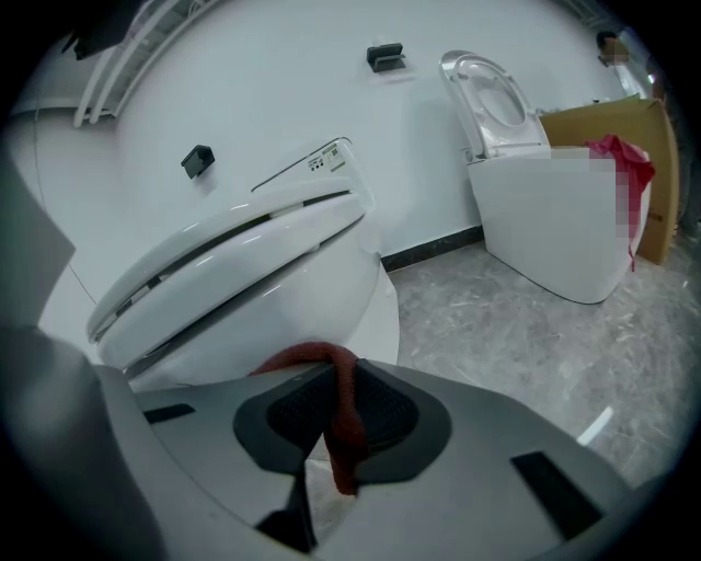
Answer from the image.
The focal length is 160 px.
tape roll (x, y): No tape roll in view
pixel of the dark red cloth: (342, 422)
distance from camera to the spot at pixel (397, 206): 0.777 m
